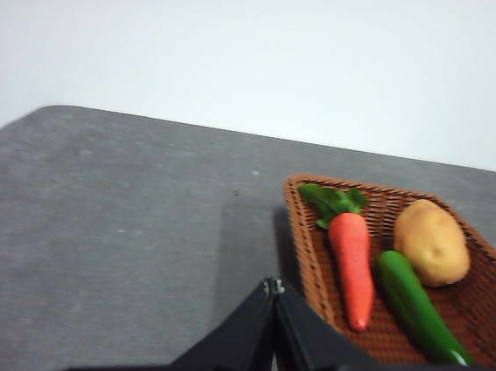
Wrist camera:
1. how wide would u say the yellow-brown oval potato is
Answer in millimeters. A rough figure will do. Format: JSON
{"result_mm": 61}
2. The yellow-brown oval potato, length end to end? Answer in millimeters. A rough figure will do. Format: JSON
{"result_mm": 87}
